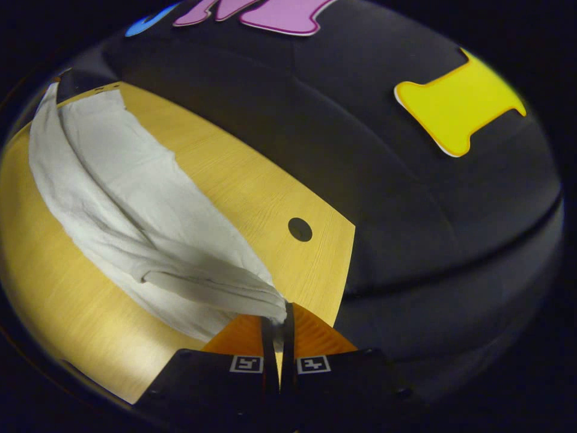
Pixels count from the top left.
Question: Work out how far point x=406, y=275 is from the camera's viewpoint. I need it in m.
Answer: about 0.44m

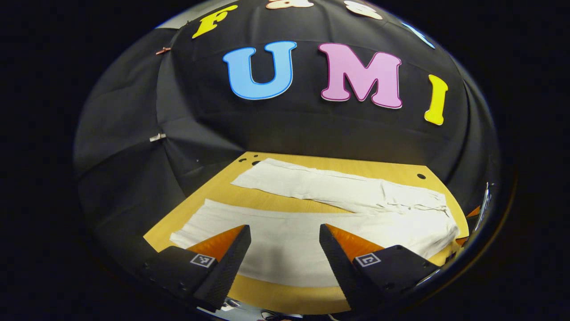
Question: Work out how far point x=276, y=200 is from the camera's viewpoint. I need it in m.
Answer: about 0.44m

